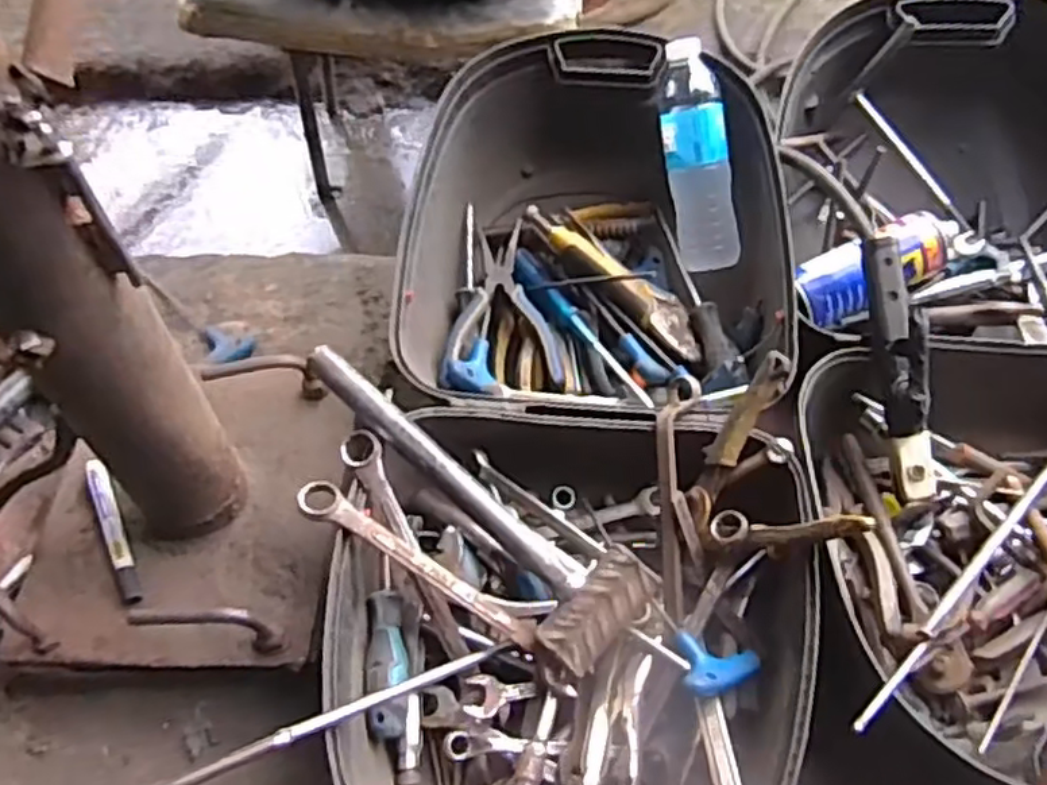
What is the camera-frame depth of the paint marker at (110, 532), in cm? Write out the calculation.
Edges: (92, 458), (133, 606)
Actual span across the view ≈ 12.8 cm
Span in the image = √((133 − 92)² + (606 − 458)²) = 154 px
Focal length ≈ 850 px
Distance = focal length × actual span ÷ span in the image = 850 × 12.8 ÷ 154 = 70.6 cm
